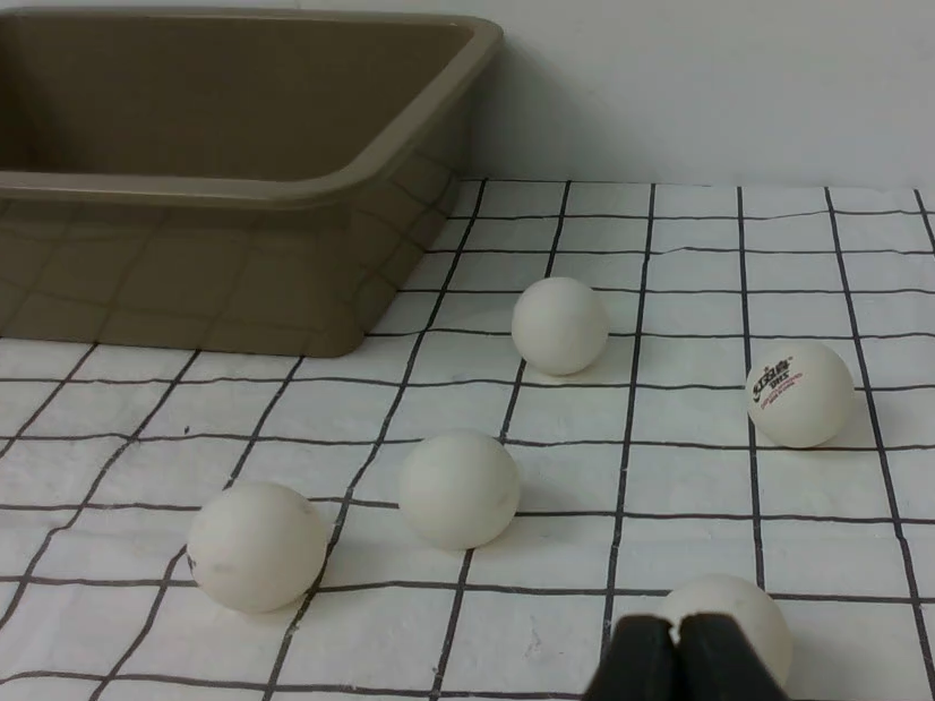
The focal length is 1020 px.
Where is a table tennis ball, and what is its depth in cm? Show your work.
Position in the image: (260, 530)
Edges: (209, 594), (305, 498)
Size in pixels = √((305 − 209)² + (594 − 498)²) = 136 px
Real size ≈ 3.7 cm
Distance from the camera = focal length × real size ÷ size in pixels = 1020 × 3.7 ÷ 136 = 27.8 cm
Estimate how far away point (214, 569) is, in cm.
28.7
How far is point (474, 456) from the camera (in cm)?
31.6
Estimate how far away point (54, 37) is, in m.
0.522
